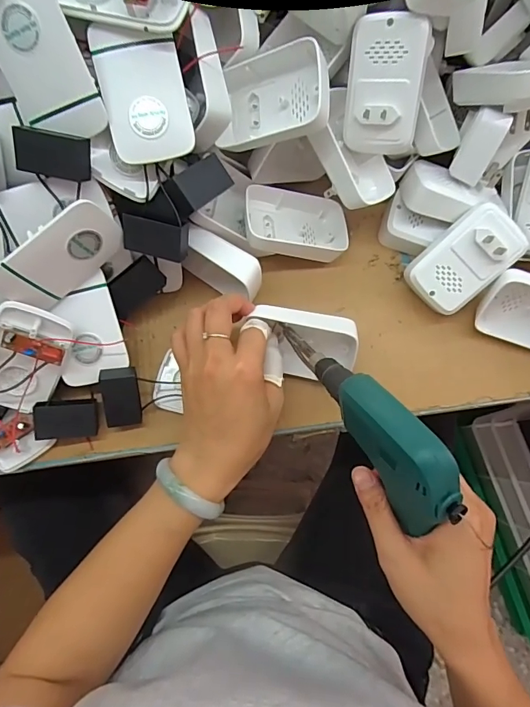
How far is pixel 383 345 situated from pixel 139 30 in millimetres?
306

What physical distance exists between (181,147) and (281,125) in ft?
0.28

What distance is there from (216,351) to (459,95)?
319mm

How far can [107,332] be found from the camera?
35.8 centimetres

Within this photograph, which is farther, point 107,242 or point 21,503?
point 21,503

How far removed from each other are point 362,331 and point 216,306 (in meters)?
0.15

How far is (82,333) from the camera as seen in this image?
0.36 meters

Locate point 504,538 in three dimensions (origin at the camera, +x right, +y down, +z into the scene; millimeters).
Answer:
(539, 418, 974)

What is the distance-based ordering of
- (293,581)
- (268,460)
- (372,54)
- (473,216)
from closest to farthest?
1. (372,54)
2. (473,216)
3. (293,581)
4. (268,460)

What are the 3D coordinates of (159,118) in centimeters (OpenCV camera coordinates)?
(-7.5, -16.7, 30.7)

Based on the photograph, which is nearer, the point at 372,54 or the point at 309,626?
the point at 372,54

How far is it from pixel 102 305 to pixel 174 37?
20.4cm

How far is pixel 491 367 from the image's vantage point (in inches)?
15.43

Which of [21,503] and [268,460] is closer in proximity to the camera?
[21,503]

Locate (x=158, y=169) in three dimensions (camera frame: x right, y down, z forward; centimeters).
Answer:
(-8.1, -14.1, 33.0)

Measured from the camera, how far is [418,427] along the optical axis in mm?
255

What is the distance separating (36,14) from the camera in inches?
10.85

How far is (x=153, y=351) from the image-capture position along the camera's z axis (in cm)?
39.9

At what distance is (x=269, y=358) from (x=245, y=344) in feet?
0.14

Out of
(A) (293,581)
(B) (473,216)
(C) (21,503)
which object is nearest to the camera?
(B) (473,216)

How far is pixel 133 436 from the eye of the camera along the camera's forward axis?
1.245ft

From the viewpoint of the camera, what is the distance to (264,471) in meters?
1.11

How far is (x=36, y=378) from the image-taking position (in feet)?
1.18
